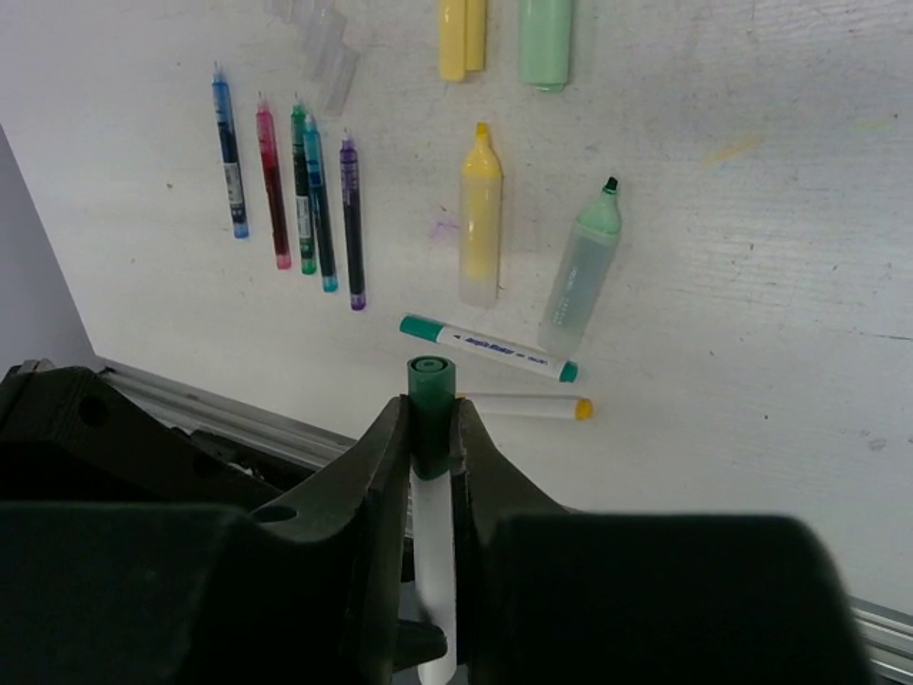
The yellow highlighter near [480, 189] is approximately 0.02 m in width.
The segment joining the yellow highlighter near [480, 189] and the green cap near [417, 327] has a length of 0.11 m.
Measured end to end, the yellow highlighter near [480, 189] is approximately 0.10 m.
